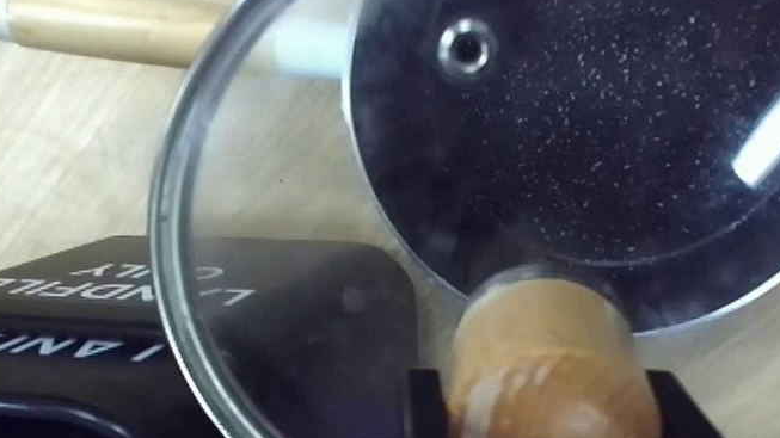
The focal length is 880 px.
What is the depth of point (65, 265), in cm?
36.0
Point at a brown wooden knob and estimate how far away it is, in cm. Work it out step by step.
Position in the image: (552, 398)
Opposite edges: (449, 406), (649, 385)
Apparent span = √((649 - 449)² + (406 - 385)²) = 201 px
Actual span ≈ 3.3 cm
Distance from the camera = focal length × actual span / apparent span = 880 × 3.3 / 201 = 14.4 cm
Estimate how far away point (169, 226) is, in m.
0.198
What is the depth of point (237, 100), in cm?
18.3
